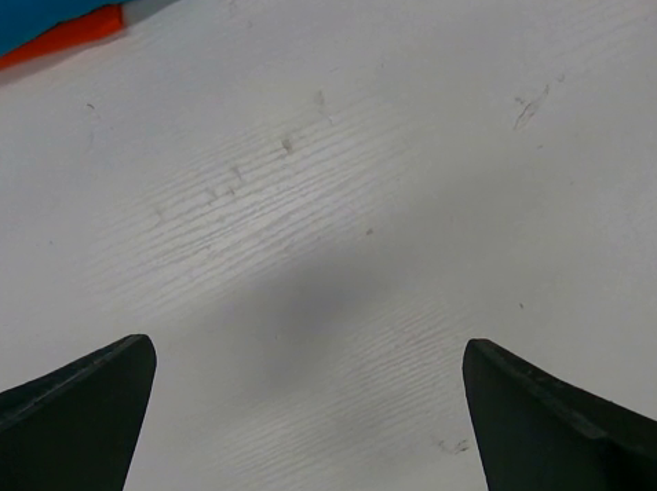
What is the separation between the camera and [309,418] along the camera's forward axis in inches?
11.35

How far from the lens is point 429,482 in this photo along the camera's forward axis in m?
0.292

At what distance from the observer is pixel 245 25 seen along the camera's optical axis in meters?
0.284

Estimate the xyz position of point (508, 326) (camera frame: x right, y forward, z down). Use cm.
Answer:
(9.9, 29.3, 4.5)

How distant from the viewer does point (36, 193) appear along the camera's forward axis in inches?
11.02

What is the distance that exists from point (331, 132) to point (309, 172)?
0.024 meters

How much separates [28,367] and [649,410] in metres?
0.345

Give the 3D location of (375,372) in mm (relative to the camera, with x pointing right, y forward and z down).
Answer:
(26, 289, 69)

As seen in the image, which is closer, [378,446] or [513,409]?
[513,409]

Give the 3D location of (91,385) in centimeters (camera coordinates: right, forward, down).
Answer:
(-5.0, 11.1, 3.0)

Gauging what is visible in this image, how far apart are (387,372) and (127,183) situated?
0.170 metres

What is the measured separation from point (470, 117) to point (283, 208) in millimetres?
110

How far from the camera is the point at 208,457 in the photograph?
286 mm

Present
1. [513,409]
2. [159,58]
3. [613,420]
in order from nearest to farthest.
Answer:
[613,420] < [513,409] < [159,58]

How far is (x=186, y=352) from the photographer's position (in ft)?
0.934

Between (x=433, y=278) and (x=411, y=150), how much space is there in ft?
0.226

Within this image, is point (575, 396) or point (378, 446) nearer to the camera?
point (575, 396)

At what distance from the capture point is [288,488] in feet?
0.946

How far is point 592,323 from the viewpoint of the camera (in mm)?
295

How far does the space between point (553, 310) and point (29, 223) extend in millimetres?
284

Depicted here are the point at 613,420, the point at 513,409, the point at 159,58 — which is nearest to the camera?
the point at 613,420

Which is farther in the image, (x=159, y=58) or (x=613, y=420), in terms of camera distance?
(x=159, y=58)

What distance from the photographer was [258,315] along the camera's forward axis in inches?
11.27
